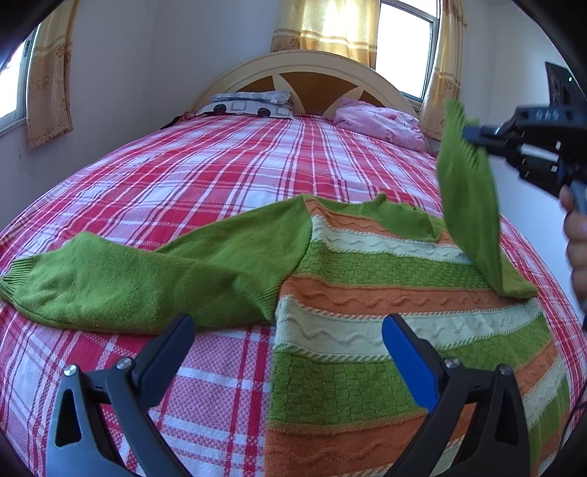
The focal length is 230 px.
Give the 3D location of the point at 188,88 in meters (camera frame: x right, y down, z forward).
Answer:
(-0.801, -1.325, 1.351)

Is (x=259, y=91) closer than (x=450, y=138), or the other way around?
(x=450, y=138)

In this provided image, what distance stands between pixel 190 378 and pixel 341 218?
253mm

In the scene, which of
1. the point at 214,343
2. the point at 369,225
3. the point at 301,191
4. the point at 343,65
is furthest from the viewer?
the point at 343,65

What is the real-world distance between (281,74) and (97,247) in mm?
1686

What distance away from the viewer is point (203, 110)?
1.114 m

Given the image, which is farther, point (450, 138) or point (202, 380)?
point (450, 138)

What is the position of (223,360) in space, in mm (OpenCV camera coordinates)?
(-43, 76, 138)

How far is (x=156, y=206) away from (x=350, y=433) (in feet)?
1.098

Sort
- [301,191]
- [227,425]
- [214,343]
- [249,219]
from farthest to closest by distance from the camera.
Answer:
[301,191], [249,219], [214,343], [227,425]

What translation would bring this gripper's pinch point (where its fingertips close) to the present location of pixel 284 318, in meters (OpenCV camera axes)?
(-0.001, 0.010, 0.013)

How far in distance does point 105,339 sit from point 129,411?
0.131m

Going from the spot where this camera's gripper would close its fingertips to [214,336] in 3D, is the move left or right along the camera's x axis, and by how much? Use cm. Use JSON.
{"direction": "left", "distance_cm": 5.3}

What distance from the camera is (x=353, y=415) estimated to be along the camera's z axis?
0.355ft

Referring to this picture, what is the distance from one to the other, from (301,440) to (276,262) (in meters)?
0.145

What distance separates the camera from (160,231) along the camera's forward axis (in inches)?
9.34

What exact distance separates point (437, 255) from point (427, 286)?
8.1 centimetres

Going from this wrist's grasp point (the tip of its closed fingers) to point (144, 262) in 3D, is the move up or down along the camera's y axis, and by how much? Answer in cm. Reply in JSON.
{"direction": "up", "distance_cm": 2.5}

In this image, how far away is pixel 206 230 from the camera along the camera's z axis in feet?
0.750

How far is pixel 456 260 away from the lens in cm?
25.3

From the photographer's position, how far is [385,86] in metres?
1.205

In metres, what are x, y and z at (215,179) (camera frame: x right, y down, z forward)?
(-0.119, -0.118, 0.352)

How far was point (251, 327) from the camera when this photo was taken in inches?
6.40

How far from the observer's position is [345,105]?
50.37 inches

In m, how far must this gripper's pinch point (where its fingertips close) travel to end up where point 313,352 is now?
0.041

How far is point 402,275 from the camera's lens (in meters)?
0.219

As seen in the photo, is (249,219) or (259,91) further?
(259,91)
